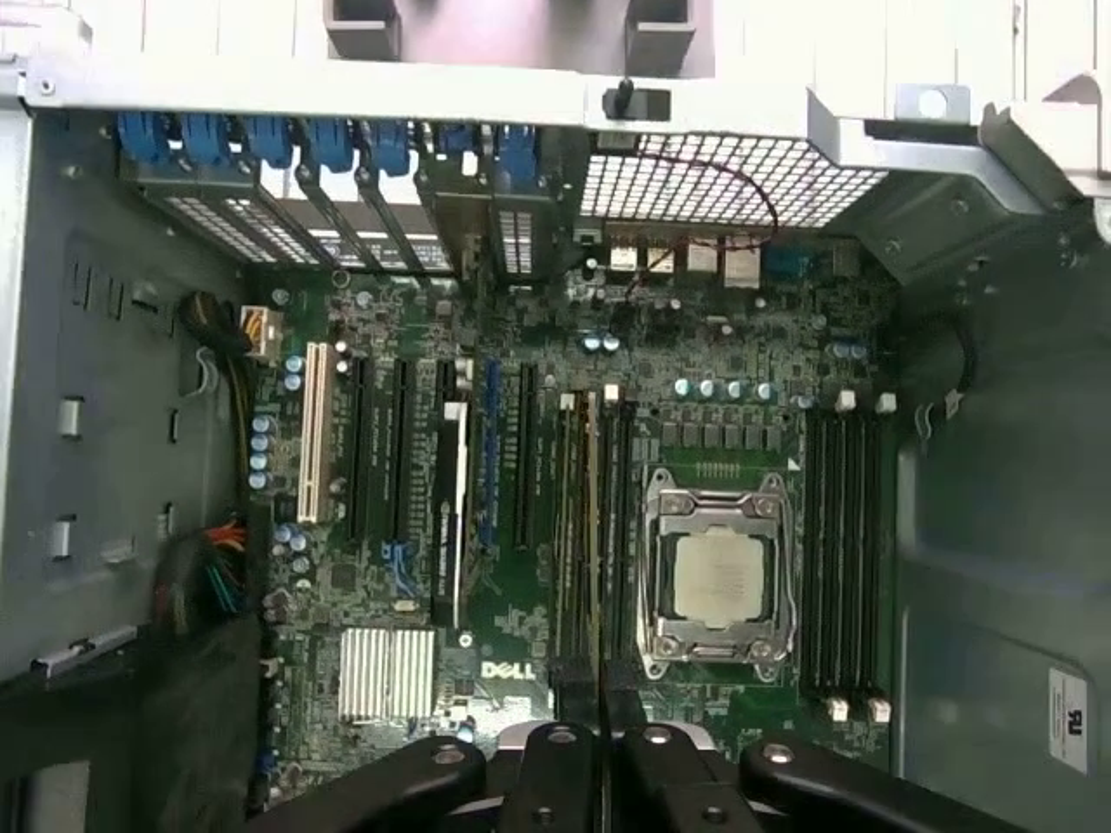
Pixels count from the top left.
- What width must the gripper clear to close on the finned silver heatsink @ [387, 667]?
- 43 mm
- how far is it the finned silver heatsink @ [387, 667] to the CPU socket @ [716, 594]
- 161 mm
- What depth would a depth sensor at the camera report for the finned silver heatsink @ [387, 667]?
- 324 mm
